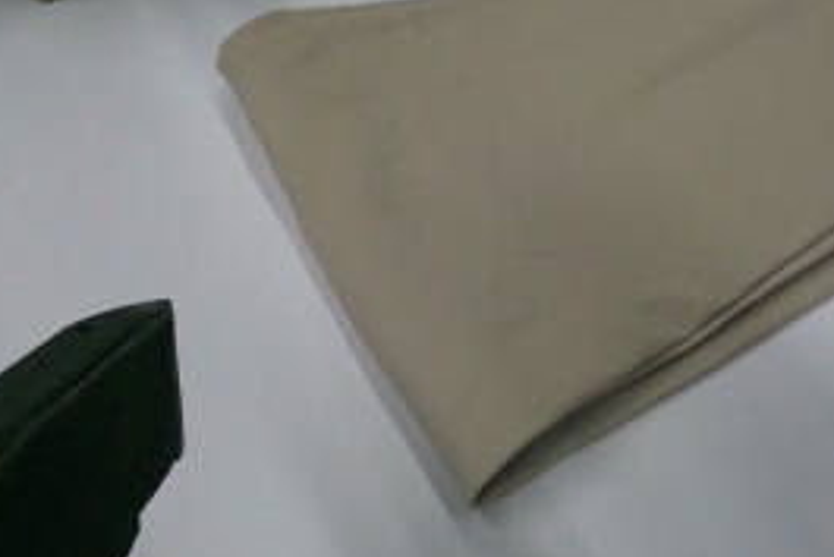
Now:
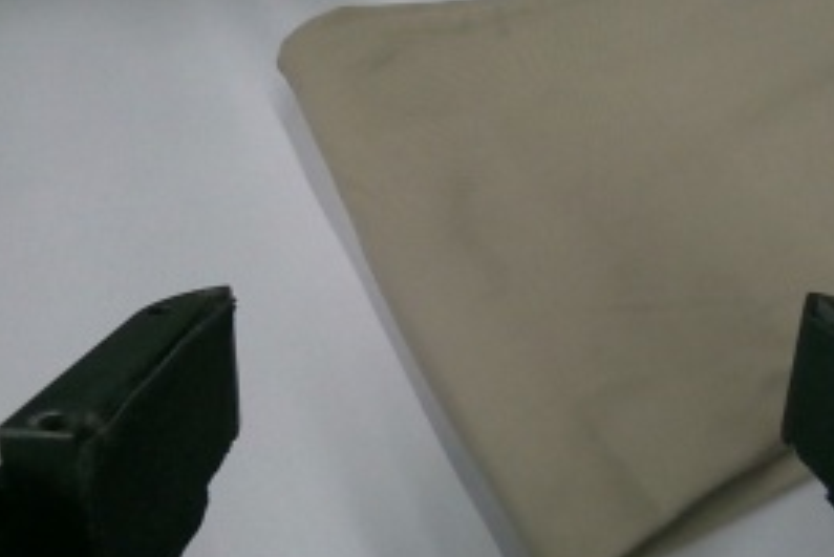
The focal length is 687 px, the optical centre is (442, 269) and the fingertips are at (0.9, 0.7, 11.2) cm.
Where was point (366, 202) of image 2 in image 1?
[299, 180]
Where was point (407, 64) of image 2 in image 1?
[334, 59]
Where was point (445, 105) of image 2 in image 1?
[368, 93]
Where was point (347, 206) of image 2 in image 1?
[283, 184]
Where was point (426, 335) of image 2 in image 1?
[354, 288]
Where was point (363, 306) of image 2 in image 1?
[298, 269]
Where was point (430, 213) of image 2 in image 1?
[357, 185]
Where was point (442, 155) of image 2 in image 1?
[366, 136]
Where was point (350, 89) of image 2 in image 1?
[283, 83]
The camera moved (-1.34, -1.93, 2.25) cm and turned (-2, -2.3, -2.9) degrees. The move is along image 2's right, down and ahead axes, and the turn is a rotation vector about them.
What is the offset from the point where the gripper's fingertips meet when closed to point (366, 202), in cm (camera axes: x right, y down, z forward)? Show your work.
Same point in image 1: (299, 180)
Lens distortion: small
Without the rotation = (299, 180) rotated by (2, 2.3, 2.9) degrees = (332, 150)
Parallax in y = 150 - 202 = -52 px
Pixels from centre = 150 - 269 = -119 px
Depth = (focal length · move down - pixels from centre · move ahead) / parallax = (687 · (-1.93) - (-119) · 2.25) / (-52) = (-1325.91 - (-267.75)) / (-52) = -1058.16 / (-52) = 20.3 cm
Right of the camera = (x - centre x) · depth / focal length = (366 - 442) · 20.3 / 687 = -2.2 cm
Down from the camera = (y - centre y) · depth / focal length = (202 - 269) · 20.3 / 687 = -2.0 cm
Offset = (right, down, depth) - fingertips = (-2.2, -2.0, 20.3) - (0.9, 0.7, 11.2) = (-3.1, -2.7, 9.1) cm
Between the fingers? no
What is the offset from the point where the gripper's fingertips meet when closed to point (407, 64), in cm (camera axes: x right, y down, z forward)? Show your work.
Same point in image 1: (334, 59)
Lens distortion: small
Without the rotation = (334, 59) rotated by (2, 2.3, 2.9) degrees = (372, 29)
Parallax in x = 372 - 407 = -35 px
Pixels from centre = 372 - 442 = -70 px
Depth = (focal length · move right - pixels from centre · move ahead) / parallax = (687 · (-1.34) - (-70) · 2.25) / (-35) = (-920.58 - (-157.5)) / (-35) = -763.08 / (-35) = 21.8 cm
Right of the camera = (x - centre x) · depth / focal length = (407 - 442) · 21.8 / 687 = -1.1 cm
Down from the camera = (y - centre y) · depth / focal length = (64 - 269) · 21.8 / 687 = -6.5 cm
Offset = (right, down, depth) - fingertips = (-1.1, -6.5, 21.8) - (0.9, 0.7, 11.2) = (-2.0, -7.2, 10.6) cm
Between the fingers? no
